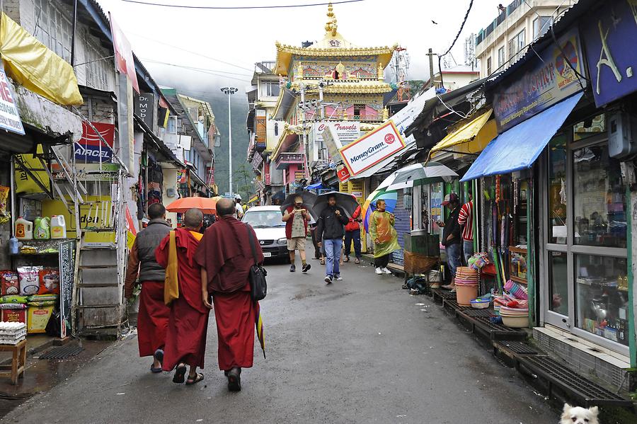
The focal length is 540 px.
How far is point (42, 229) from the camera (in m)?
7.996
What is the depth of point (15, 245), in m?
7.551
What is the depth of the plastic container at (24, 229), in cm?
782.4
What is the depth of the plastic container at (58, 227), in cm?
820.3
